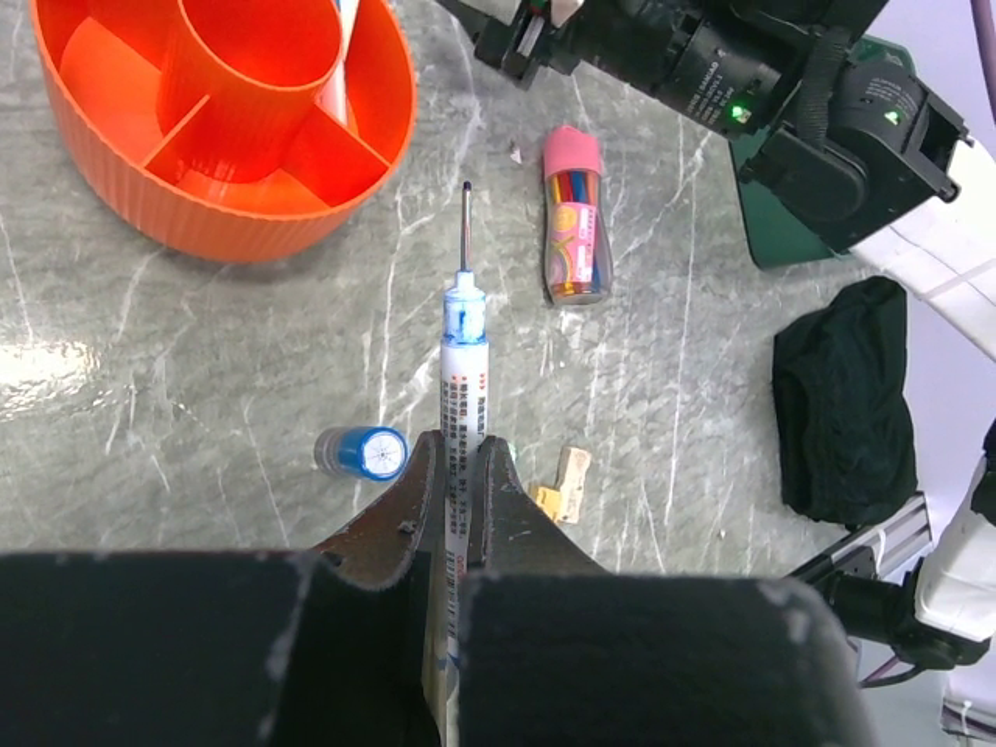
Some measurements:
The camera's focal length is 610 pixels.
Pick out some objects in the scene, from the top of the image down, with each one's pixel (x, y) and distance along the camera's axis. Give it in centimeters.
orange round organizer: [201, 123], 25.6 cm
black cloth: [847, 447], 64.1 cm
small wooden block: [575, 462], 45.2 cm

